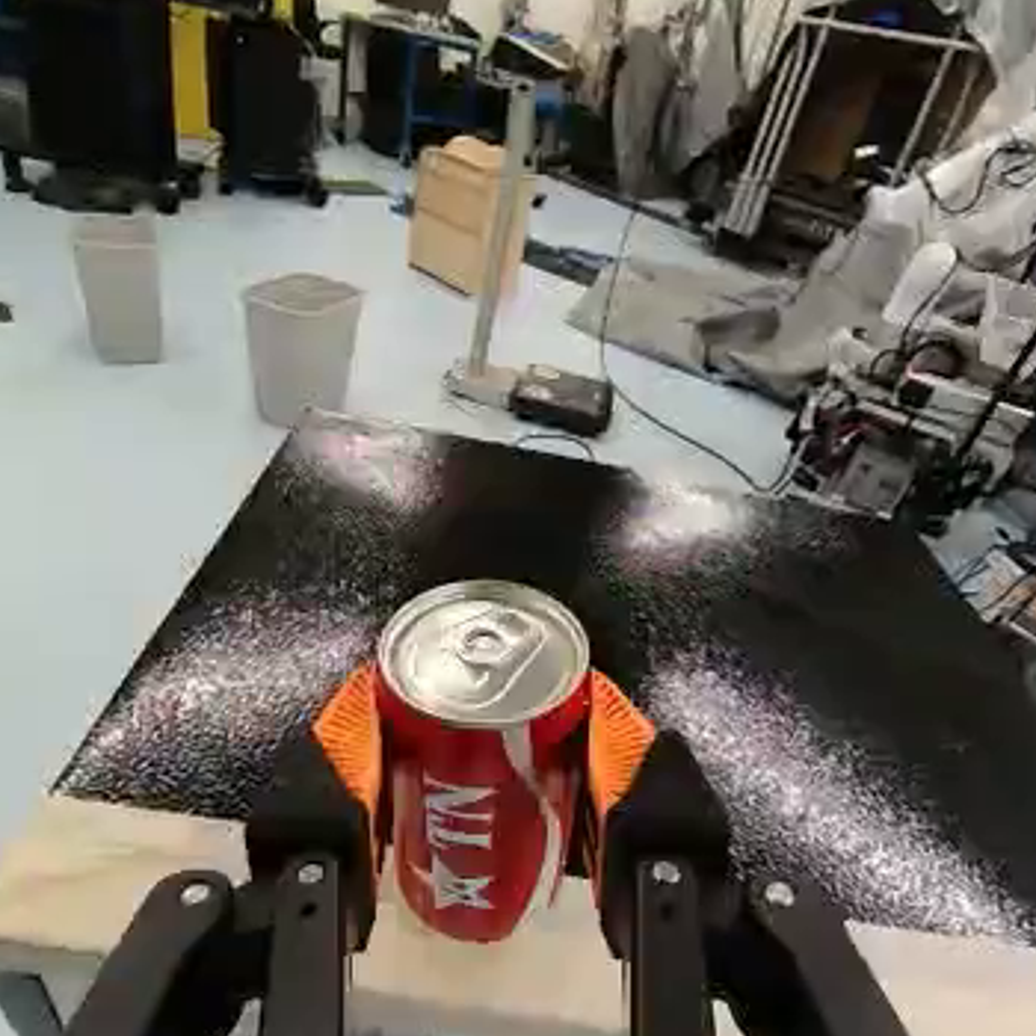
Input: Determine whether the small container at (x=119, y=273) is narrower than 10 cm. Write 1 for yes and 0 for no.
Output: 0
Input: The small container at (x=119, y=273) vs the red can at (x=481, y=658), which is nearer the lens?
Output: the red can
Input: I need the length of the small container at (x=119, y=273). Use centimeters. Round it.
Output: approximately 43 cm
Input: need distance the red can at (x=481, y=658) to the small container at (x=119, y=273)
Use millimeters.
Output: approximately 2390 mm
